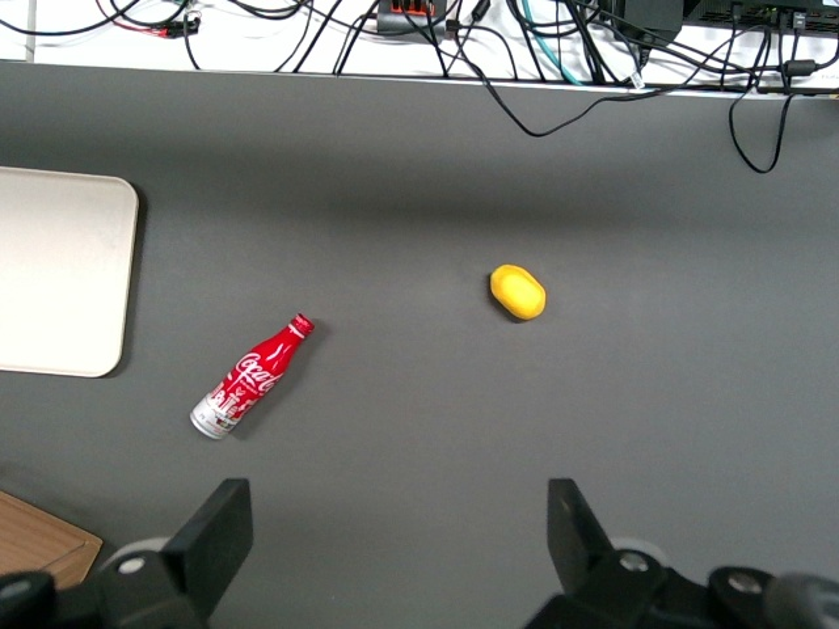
The breadth of the red bottle near [260, 367] is about 5.3 cm.
The distance from the camera to the red bottle near [260, 367] is 64.1 cm.
The object referred to as the red bottle near [260, 367] is roughly 19.4 cm long.
